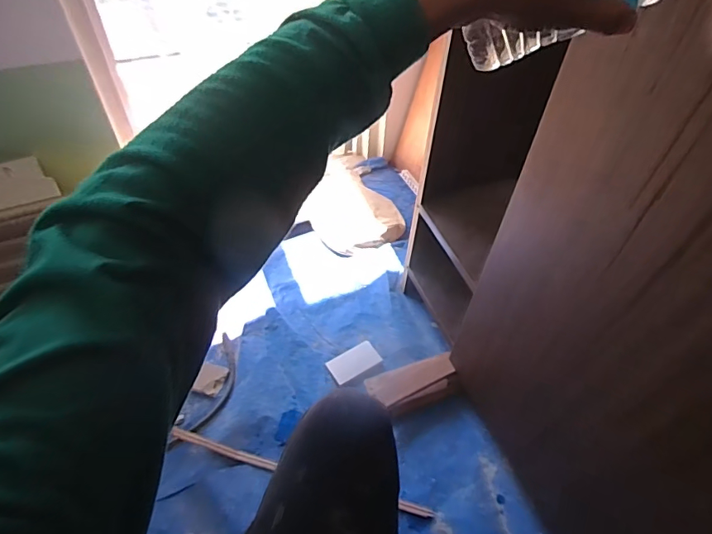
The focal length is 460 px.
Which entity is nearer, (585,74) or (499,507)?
(585,74)

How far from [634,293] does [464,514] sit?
23.83 inches

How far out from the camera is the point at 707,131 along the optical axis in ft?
1.267

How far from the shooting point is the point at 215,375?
3.571 ft

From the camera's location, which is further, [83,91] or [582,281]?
[83,91]

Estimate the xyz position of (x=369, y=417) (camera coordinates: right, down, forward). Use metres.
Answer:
(0.017, 0.182, 0.557)

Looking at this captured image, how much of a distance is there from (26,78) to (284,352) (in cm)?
103.6

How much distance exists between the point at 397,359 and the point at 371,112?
2.935 ft

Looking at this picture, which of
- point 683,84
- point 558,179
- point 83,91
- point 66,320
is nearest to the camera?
point 66,320

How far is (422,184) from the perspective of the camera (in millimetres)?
1001

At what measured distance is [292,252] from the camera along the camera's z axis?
4.428ft

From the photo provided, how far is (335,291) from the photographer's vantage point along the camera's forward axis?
4.196ft

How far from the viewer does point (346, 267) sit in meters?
1.326

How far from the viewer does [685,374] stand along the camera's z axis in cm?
47.5

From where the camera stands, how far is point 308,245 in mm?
1368

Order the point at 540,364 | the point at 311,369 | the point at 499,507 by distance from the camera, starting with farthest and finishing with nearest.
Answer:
the point at 311,369 → the point at 499,507 → the point at 540,364

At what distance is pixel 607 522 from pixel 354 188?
1.119 metres

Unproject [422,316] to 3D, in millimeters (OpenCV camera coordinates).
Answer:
(183, 134, 1237)

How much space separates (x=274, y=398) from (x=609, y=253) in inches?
31.75

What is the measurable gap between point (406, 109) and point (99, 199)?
4.708ft

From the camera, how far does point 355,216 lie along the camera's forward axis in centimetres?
145.4

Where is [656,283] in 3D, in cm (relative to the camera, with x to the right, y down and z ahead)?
(32.6, 1.8, 47.5)
